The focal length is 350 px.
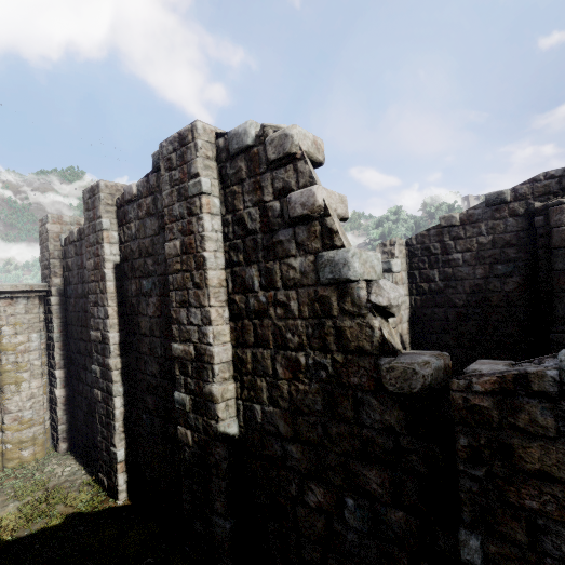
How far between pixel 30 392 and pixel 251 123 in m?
11.9

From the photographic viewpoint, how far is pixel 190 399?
6.38 m

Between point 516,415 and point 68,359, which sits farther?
point 68,359

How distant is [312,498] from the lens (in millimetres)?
5107

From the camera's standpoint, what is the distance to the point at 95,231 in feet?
29.8

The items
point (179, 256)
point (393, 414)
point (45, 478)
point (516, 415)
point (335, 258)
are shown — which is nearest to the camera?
point (516, 415)

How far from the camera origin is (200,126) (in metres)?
6.14

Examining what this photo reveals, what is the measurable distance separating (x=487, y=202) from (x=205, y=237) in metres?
10.1

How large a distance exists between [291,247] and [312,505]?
152 inches

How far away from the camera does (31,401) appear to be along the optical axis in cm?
1147

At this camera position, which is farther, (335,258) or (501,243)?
(501,243)

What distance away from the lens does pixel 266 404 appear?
568 cm

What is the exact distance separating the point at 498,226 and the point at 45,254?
15.8 meters

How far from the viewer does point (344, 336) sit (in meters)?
4.74

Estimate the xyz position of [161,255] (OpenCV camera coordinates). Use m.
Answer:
(-2.74, -0.61, 7.67)

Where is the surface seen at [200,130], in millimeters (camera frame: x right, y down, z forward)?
(-1471, -2713, 6128)

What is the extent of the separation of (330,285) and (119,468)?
7729 millimetres

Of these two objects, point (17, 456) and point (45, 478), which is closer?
point (45, 478)

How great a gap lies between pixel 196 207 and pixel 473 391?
4963 millimetres

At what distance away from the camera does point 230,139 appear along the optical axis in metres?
6.05

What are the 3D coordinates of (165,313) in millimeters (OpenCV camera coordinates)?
(-2631, 700, 7611)

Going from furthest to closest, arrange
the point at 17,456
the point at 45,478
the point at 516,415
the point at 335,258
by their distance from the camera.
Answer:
the point at 17,456 → the point at 45,478 → the point at 335,258 → the point at 516,415

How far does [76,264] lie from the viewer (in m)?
11.3
